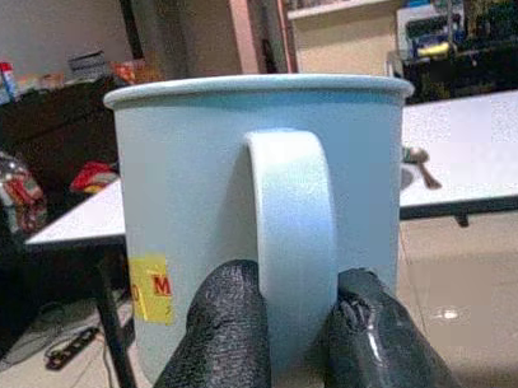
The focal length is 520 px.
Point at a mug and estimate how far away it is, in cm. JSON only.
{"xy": [270, 171], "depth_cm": 8.5}
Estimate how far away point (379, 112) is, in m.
0.115
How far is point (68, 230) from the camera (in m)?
0.747
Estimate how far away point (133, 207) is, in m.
0.126
